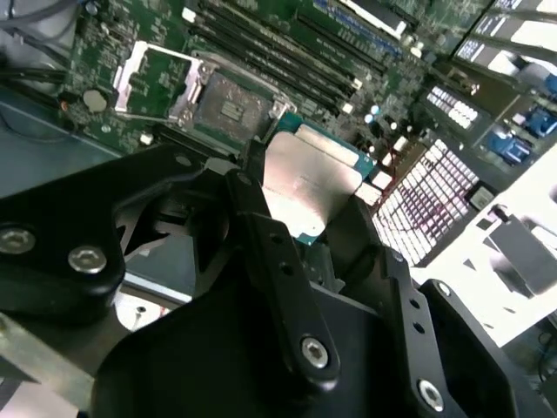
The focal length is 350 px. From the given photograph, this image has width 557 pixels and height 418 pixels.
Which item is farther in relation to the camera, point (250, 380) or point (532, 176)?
point (532, 176)

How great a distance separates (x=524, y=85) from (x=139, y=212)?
231 millimetres

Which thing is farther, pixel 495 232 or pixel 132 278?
pixel 495 232

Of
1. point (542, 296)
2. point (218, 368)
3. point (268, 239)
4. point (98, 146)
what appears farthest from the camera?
point (98, 146)

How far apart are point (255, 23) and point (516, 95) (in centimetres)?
19.6

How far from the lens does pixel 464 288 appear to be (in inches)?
18.63

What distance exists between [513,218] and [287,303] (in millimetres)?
351

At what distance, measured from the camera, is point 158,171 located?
0.317 feet

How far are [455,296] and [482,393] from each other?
0.032m

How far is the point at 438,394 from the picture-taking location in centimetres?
6.7

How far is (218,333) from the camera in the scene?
6.6 centimetres

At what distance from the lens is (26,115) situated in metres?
0.314

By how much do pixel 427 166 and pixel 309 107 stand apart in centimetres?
11.6

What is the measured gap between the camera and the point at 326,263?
323 millimetres

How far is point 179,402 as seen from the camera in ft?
0.171

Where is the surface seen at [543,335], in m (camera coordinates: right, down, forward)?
(1.412, 0.680, 1.808)

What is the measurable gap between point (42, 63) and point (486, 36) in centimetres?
38.0

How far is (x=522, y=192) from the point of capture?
0.191m

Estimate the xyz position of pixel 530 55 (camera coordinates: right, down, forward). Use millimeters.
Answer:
(159, -95, 214)

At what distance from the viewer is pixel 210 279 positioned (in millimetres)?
96

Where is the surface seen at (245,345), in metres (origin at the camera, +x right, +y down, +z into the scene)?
(-0.006, 0.027, 0.067)

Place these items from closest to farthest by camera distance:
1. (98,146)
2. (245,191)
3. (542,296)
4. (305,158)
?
1. (245,191)
2. (305,158)
3. (542,296)
4. (98,146)

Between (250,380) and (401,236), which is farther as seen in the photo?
(401,236)
